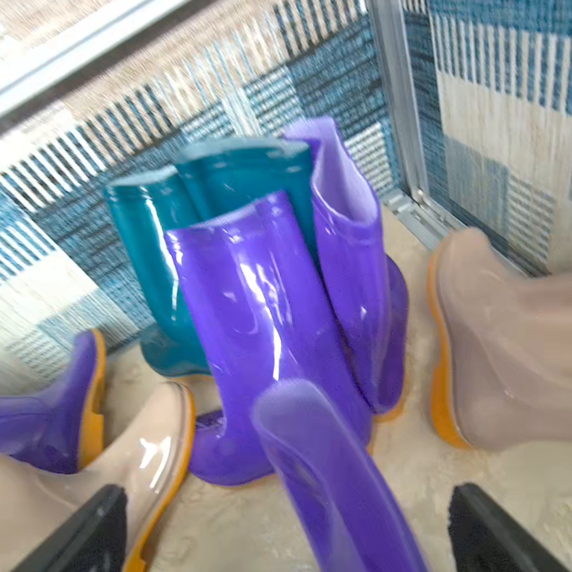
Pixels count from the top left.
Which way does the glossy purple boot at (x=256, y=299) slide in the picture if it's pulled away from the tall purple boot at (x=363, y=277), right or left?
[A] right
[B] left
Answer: B
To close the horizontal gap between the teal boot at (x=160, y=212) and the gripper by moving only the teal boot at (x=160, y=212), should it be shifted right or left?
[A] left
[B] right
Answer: B
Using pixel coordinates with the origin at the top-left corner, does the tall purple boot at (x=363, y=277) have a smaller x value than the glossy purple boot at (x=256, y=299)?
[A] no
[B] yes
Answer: A
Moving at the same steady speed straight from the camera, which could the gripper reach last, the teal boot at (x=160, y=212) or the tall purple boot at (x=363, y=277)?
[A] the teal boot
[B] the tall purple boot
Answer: A
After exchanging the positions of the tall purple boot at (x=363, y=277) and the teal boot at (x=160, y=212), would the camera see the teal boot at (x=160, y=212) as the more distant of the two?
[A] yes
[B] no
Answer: B
